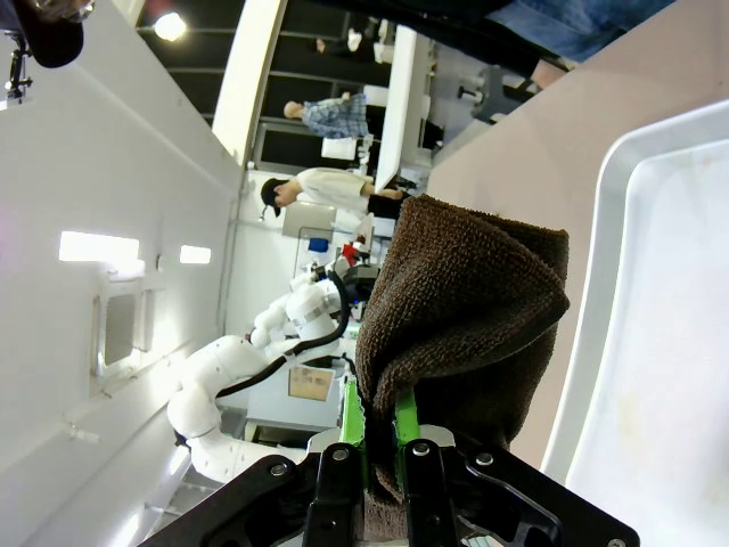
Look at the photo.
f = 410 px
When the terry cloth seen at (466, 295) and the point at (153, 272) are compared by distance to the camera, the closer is the terry cloth seen at (466, 295).
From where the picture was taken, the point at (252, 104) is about 4.53 m away.
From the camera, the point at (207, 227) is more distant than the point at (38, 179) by 2.71 m.
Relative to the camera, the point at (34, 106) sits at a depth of 1.43 m.
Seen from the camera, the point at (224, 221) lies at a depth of 4.86 m.
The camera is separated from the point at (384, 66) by 4.81 m.
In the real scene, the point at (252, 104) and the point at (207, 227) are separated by 1.58 m, point to point.
